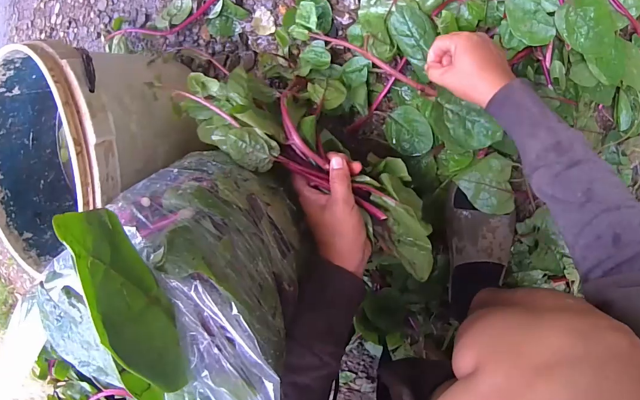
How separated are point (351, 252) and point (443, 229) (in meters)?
0.24

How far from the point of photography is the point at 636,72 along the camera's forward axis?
381mm

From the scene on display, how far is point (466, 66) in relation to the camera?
340 millimetres

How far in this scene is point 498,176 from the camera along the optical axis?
1.566 feet

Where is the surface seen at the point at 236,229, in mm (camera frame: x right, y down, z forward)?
(-61, 22, 265)

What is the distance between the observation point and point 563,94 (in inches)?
16.99

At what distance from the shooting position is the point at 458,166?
49.4 centimetres

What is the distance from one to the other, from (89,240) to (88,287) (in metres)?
0.03

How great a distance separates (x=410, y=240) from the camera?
1.409 ft

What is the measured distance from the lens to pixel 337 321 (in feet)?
1.24

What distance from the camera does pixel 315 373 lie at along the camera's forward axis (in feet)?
1.11

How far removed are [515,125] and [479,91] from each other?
0.05 meters

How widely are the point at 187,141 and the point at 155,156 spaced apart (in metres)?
0.07

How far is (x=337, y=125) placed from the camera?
54.7 centimetres

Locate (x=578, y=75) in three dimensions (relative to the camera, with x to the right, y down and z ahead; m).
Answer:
(0.363, -0.174, 0.404)

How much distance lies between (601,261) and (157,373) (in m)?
0.36

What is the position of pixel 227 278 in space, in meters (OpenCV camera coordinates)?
(-0.059, 0.050, 0.225)
